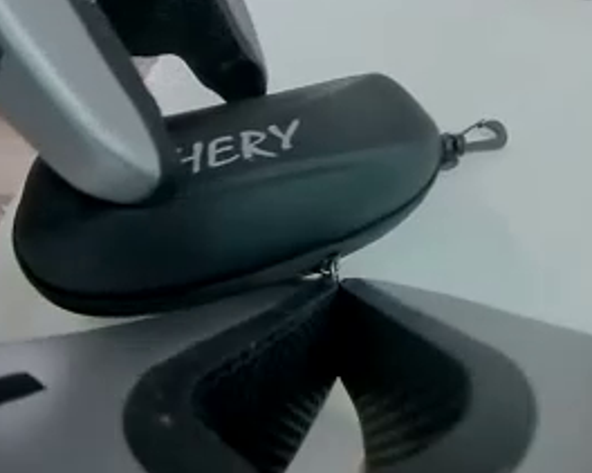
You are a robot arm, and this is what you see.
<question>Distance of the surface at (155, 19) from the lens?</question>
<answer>About 0.124 m</answer>
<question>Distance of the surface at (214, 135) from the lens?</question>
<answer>About 0.102 m</answer>
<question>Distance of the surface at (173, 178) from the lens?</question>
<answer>About 0.081 m</answer>
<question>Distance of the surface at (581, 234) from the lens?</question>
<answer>About 0.142 m</answer>
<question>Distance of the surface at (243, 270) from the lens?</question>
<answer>About 0.091 m</answer>
